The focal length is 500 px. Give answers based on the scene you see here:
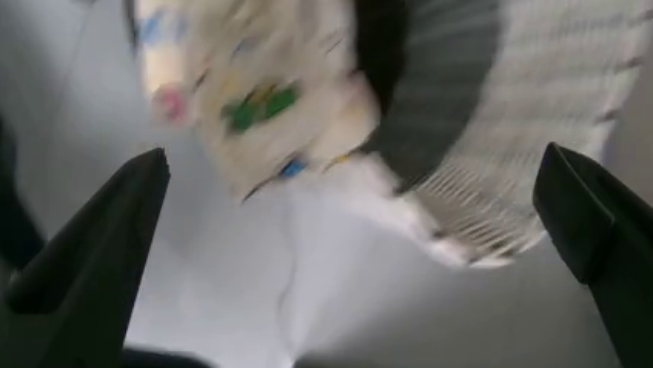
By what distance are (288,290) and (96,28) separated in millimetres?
447

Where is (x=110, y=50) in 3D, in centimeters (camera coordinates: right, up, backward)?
(-28.0, 17.4, -62.8)

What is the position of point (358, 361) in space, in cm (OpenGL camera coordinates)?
(4.9, -28.3, -79.9)

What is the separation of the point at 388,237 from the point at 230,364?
0.31 metres

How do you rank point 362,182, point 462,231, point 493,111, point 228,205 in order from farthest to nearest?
point 228,205, point 493,111, point 462,231, point 362,182

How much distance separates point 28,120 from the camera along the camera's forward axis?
0.60 metres

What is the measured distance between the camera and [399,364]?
82.8 centimetres

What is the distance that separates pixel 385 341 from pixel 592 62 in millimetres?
578

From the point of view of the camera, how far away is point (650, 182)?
3.016ft

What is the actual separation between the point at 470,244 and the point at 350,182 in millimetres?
112

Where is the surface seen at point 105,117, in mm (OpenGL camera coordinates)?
(-286, 86, -631)

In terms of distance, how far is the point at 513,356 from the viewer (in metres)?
0.92

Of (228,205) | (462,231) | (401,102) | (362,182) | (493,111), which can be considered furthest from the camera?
(228,205)

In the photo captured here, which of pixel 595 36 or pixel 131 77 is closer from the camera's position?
pixel 595 36

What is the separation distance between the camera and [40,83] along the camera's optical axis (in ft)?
1.97

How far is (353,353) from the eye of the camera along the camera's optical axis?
79.5 cm

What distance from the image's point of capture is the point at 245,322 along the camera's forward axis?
0.72 metres

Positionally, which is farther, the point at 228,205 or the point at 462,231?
the point at 228,205

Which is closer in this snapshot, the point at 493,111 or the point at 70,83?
the point at 493,111

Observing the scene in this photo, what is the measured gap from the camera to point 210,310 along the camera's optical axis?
0.70 meters

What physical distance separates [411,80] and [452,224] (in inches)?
9.81

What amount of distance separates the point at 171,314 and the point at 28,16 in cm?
42.3

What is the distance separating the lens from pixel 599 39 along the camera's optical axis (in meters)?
0.37
